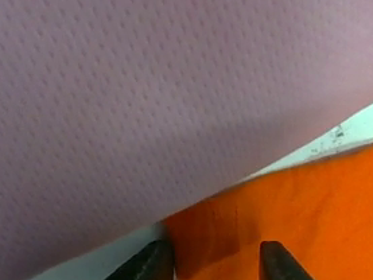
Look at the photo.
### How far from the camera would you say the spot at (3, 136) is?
I'd estimate 70 mm.

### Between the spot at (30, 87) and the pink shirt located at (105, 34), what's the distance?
Just about 11 mm.

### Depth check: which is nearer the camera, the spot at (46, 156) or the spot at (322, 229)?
The spot at (46, 156) is closer.

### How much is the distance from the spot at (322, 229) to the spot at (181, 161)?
It comes to 97 mm.

